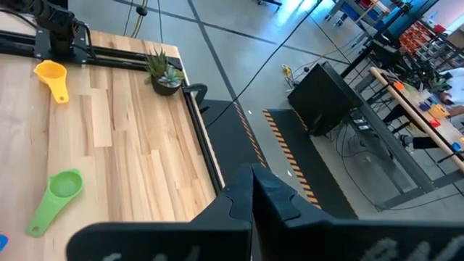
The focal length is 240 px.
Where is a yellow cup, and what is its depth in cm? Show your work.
Location: (51, 75)
Edges: (48, 86), (67, 72)
Size in pixels = sqrt((67 - 48)**2 + (86 - 72)**2) = 24 px
Actual size ~ 6.2 cm
Distance from the camera = focal length * actual size / size in pixels = 240 * 6.2 / 24 = 62.0 cm
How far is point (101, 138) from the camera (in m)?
0.619
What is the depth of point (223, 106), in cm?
221.6
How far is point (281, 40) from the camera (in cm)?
385.0
